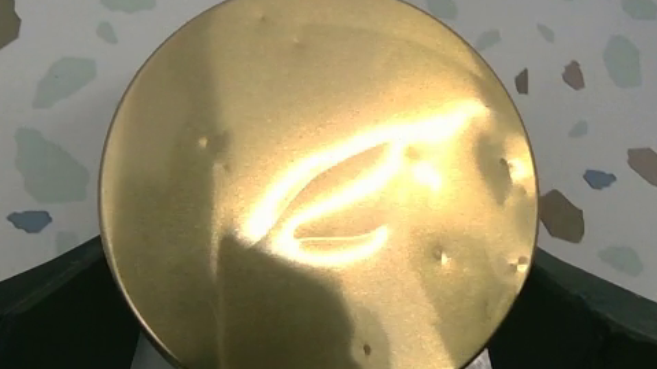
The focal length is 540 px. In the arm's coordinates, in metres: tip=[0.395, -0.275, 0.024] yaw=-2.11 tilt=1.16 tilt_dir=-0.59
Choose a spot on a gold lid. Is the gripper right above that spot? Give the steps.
Gold lid: at (318, 176)
Spot straight below the gripper: (311, 228)
Offset right in the image ≈ -0.004 m
Offset up in the image ≈ 0.001 m
Image right, in the arm's axes = (cos(yaw), sin(yaw)) = (cos(-2.11), sin(-2.11)) = (-0.513, -0.858)
Image up, in the arm's axes = (-sin(yaw), cos(yaw)) = (0.858, -0.513)
Move = offset right * image right + offset up * image up = -0.004 * (-0.513, -0.858) + 0.001 * (0.858, -0.513) = (0.003, 0.003) m
Goal = tip + move = (0.395, -0.275) + (0.003, 0.003) = (0.398, -0.272) m
Length of the move = sqrt(0.003^2 + 0.003^2) = 0.004 m
Lined up (within 0.02 m)? 0.004 < 0.02, so yes
